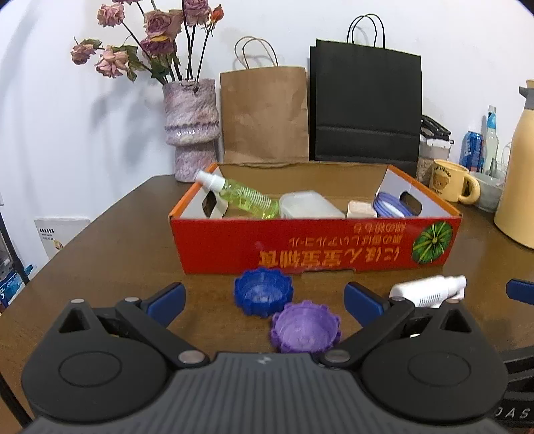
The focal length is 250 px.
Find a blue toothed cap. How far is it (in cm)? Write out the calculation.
Pixel: (263, 295)
Opposite edges: (234, 288), (292, 297)
Size in pixels = √((292 - 234)² + (297 - 288)²) = 59 px
Real size ≈ 5.3 cm
Distance from the camera = focal length · real size / size in pixels = 250 · 5.3 / 59 = 22.5 cm
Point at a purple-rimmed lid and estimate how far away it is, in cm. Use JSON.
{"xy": [391, 207], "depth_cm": 31.9}
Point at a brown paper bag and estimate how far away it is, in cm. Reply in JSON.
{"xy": [265, 114], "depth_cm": 53.7}
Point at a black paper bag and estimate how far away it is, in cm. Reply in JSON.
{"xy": [365, 106], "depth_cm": 46.9}
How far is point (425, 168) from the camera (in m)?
0.522
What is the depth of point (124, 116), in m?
0.608
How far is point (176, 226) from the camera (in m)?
0.238
